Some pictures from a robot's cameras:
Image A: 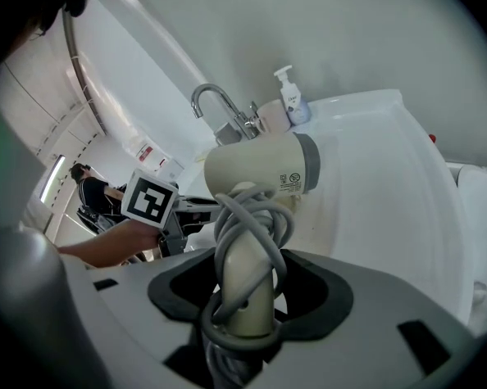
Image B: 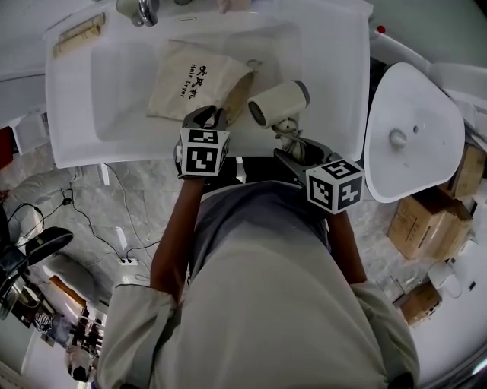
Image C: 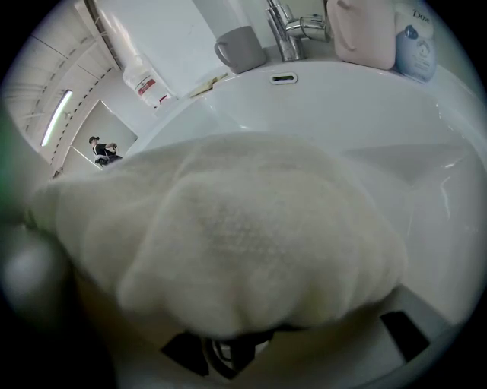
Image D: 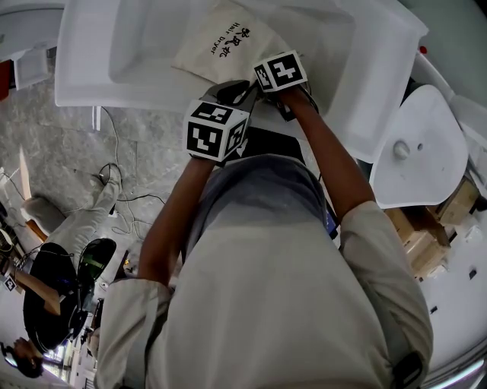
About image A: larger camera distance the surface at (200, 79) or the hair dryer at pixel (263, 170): The surface at (200, 79)
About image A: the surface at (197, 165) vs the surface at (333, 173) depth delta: 494 millimeters
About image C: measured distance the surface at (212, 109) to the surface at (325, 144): 360 millimeters
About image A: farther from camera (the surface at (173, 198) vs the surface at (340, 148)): The surface at (340, 148)
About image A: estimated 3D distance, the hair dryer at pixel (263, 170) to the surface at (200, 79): 757 millimeters
